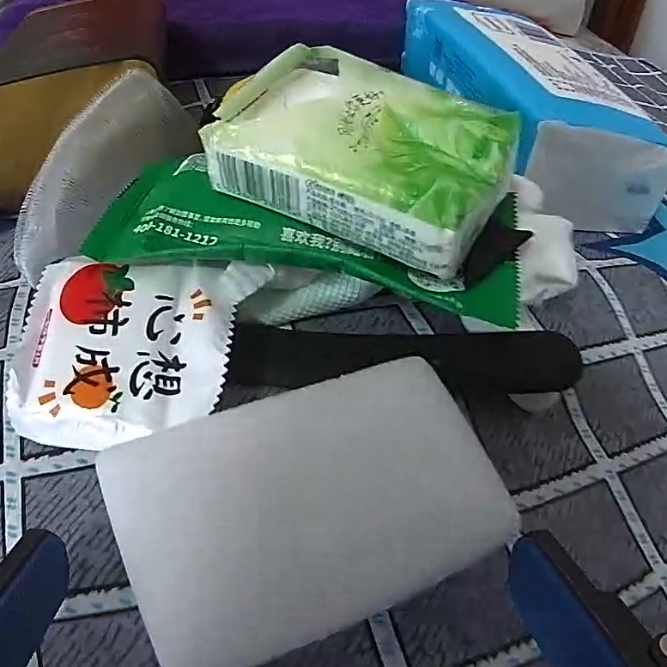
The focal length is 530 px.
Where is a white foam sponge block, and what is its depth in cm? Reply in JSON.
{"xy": [277, 521], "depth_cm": 9.8}
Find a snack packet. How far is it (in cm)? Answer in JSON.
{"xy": [119, 354], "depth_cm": 13.3}
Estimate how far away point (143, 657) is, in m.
0.10
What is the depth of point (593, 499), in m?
0.14
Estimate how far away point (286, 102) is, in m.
0.13
